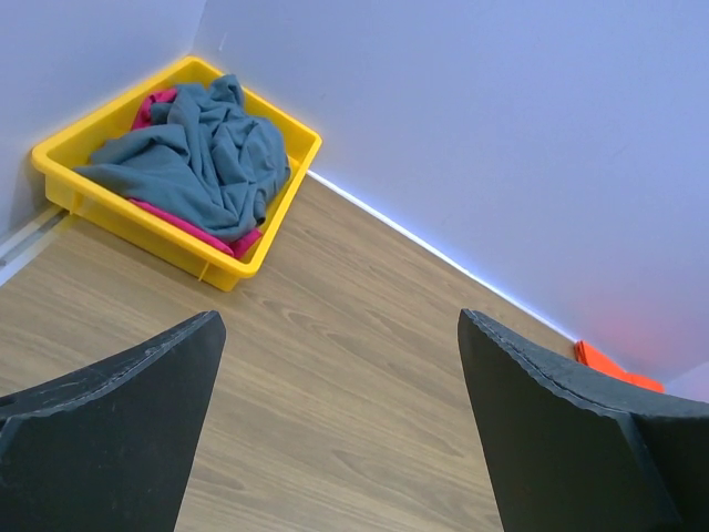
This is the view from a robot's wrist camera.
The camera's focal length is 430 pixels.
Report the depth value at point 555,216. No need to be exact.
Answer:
about 77 centimeters
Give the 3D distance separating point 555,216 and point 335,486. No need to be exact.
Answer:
about 59 centimeters
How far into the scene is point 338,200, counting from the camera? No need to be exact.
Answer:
about 76 centimeters
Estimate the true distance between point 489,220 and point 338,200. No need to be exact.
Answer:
about 28 centimeters
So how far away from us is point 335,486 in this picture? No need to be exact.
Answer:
about 44 centimeters
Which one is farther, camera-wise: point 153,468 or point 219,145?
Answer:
point 219,145
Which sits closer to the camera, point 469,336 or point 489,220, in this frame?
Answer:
point 469,336
